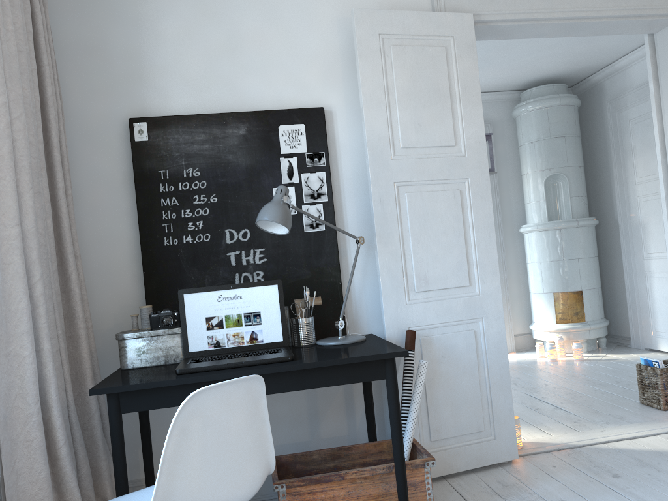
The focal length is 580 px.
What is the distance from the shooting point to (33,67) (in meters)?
2.39

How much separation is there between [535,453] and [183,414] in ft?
7.36

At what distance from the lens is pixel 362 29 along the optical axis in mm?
2827

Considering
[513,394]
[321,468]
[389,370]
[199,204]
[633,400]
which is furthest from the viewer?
[513,394]

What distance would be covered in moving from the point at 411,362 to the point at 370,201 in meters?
0.80

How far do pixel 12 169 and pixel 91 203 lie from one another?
782mm

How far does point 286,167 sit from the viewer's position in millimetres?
2869

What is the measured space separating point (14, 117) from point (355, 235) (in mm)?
1590

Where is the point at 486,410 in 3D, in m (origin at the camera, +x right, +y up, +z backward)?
(0.78, -0.76, -2.95)

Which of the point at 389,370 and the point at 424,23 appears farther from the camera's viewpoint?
the point at 424,23

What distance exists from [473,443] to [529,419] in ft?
3.24

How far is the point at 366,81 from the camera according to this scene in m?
2.82

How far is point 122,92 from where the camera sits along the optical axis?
2818 mm

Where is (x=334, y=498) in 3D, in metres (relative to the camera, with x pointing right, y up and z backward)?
(0.00, -0.95, -2.32)

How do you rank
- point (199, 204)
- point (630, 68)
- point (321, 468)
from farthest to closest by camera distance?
point (630, 68)
point (199, 204)
point (321, 468)

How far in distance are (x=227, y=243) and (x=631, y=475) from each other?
219cm

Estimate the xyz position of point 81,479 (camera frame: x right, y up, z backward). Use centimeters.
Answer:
(-101, -87, -231)

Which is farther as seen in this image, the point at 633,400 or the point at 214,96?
the point at 633,400

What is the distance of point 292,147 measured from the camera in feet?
9.43

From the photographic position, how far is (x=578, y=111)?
6.42 m

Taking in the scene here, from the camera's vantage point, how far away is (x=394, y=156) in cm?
285

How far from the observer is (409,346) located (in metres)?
2.75
